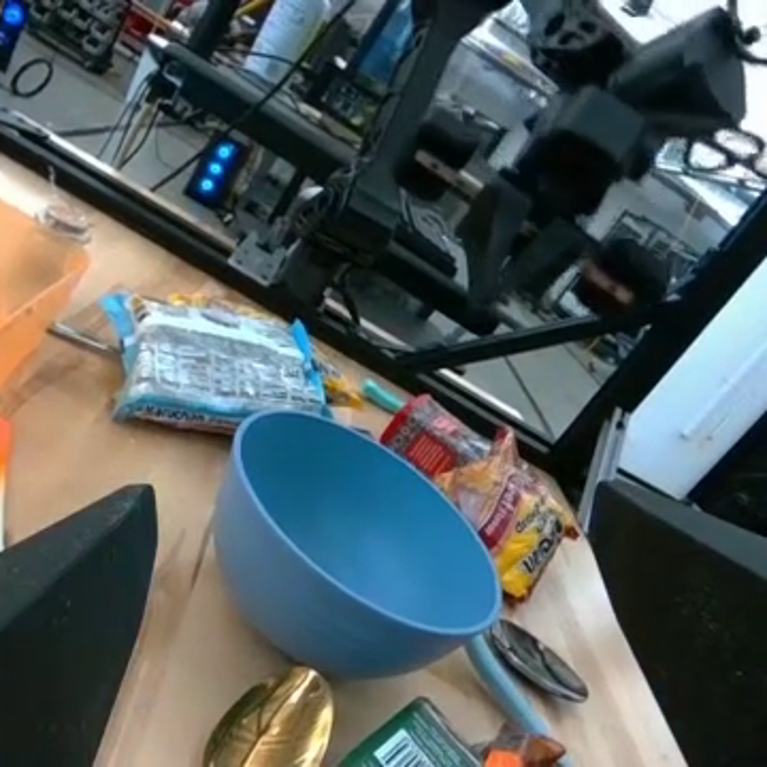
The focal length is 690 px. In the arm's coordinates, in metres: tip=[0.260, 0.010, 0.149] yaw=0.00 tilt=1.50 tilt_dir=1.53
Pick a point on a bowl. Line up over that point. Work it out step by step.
Bowl: pixel (354, 557)
Spot straight below the gripper: below the picture
Gap right in the picture ≈ 0.105 m
Gap up in the picture ≈ 0.228 m
Picture right, in the arm's axes = (cos(yaw), sin(yaw)) = (cos(0.00), sin(0.00)) = (1.000, 0.000)
Picture up, in the arm's axes = (-sin(yaw), cos(yaw)) = (0.000, 1.000)
Move = gap right · picture right + gap up · picture up = 0.105 · (1.000, 0.000) + 0.228 · (0.000, 1.000) = (0.105, 0.228) m
New position = tip + move = (0.260, 0.010) + (0.105, 0.228) = (0.365, 0.238) m
Distance to move = √(0.105² + 0.228²) = 0.251 m
Lined up to begin with (within 0.02 m)? 0.251 ≥ 0.02, so no
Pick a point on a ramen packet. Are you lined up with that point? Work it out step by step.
Ramen packet: pixel (518, 514)
Spot straight below the gripper: below the picture
Gap right in the picture ≈ 0.232 m
Gap up in the picture ≈ 0.326 m
Picture right, in the arm's axes = (cos(yaw), sin(yaw)) = (cos(0.00), sin(0.00)) = (1.000, 0.000)
Picture up, in the arm's axes = (-sin(yaw), cos(yaw)) = (0.000, 1.000)
Move = gap right · picture right + gap up · picture up = 0.232 · (1.000, 0.000) + 0.326 · (0.000, 1.000) = (0.232, 0.326) m
New position = tip + move = (0.260, 0.010) + (0.232, 0.326) = (0.492, 0.336) m
Distance to move = √(0.232² + 0.326²) = 0.400 m
Lined up (within 0.02 m)? 0.400 ≥ 0.02, so no
